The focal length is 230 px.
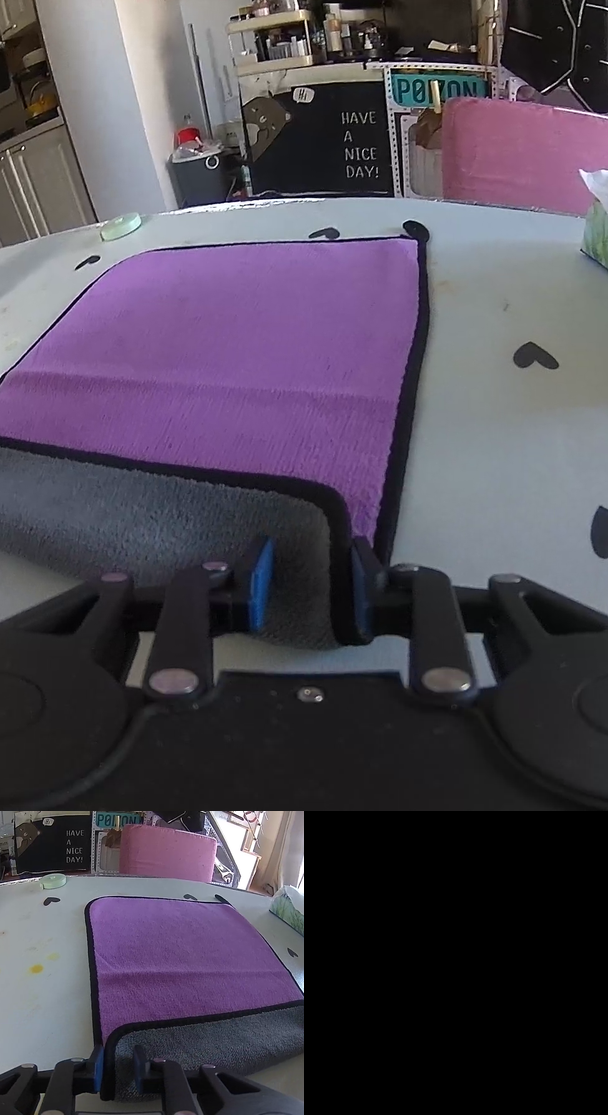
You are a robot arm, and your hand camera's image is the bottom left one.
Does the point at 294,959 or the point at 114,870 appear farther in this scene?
the point at 114,870

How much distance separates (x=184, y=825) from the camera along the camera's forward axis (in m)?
1.559

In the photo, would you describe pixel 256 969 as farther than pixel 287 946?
No

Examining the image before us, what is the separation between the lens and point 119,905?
0.346 metres

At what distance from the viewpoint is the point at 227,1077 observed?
0.275 feet

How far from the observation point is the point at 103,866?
1.698 metres

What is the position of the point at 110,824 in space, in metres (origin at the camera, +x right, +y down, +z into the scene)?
(-0.264, -1.070, 1.468)

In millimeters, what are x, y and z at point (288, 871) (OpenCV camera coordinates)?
(1724, -1193, 2288)

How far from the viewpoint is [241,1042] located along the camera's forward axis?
0.180 m

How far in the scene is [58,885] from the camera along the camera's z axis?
0.377 meters

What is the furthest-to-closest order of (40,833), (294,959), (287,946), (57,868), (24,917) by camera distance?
(57,868)
(40,833)
(287,946)
(294,959)
(24,917)

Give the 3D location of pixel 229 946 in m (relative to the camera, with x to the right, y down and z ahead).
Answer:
(0.114, -0.028, 0.321)

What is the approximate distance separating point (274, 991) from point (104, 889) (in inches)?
12.78

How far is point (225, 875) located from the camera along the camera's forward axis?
2.086 meters

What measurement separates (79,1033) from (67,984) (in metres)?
0.059

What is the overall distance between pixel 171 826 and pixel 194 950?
166.6 centimetres

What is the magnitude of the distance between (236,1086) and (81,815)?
187.2 centimetres

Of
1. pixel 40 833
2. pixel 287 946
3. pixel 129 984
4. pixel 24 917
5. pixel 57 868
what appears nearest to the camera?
pixel 129 984

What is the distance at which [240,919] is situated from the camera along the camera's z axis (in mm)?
401

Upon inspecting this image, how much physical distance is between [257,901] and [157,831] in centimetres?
117.8

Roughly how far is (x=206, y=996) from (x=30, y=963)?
196 mm

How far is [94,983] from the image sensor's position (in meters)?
0.217

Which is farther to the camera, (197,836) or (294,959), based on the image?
(197,836)
